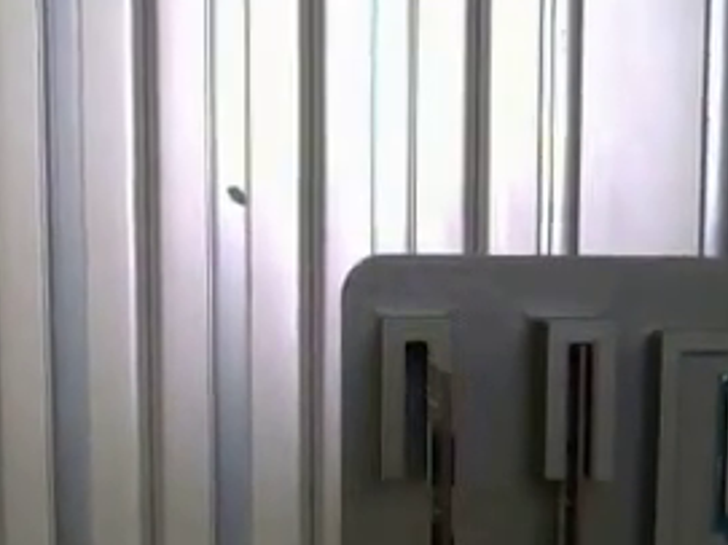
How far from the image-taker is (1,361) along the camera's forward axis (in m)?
0.257

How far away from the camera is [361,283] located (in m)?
0.248

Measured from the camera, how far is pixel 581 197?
25.8 cm

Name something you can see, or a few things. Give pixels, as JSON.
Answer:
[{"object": "ram", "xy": [439, 527]}]

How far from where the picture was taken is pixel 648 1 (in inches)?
10.21

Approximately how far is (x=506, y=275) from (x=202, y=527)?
0.313 ft

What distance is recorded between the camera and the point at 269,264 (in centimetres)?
25.8

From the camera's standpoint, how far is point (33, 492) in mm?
256

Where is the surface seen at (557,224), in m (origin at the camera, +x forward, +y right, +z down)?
(0.257, 0.046, -0.011)

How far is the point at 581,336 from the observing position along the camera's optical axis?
0.229 meters

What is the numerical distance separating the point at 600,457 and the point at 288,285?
84 mm

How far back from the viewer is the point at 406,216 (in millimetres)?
258

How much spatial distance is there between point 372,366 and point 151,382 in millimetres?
54

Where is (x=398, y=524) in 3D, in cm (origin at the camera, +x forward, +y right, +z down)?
(24.7, 0.8, 6.0)

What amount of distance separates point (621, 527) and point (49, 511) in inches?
5.44
